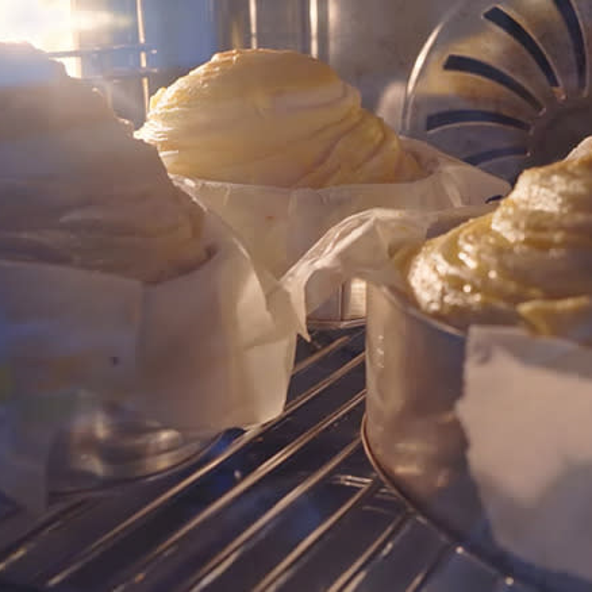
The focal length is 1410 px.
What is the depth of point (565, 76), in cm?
59.4
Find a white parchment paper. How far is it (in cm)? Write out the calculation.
Location: (326, 208)
Opposite edges: (226, 222), (504, 181)
Size in pixels = √((504 - 226)² + (222 - 181)²) = 281 px
Real size ≈ 11.1 cm
Distance from the camera = focal length · real size / size in pixels = 1410 · 11.1 / 281 = 55.7 cm
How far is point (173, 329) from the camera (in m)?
0.424
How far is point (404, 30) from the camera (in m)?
0.624
